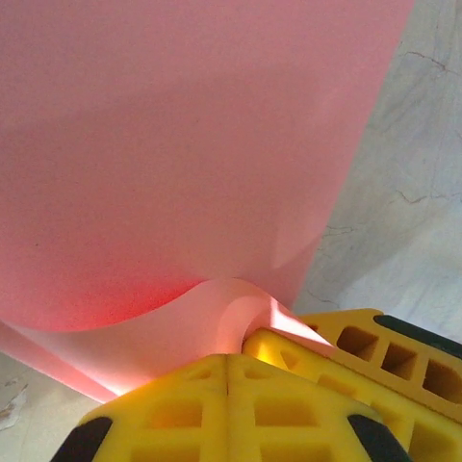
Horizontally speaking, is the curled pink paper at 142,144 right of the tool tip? no
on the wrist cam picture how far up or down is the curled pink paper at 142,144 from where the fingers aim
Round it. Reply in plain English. Moving 6 centimeters up aligns it.
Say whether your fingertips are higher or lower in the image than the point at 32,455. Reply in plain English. In the image, the fingertips appear higher than the point at 32,455.
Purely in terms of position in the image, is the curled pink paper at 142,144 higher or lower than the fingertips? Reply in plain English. In the image, the curled pink paper at 142,144 appears higher than the fingertips.
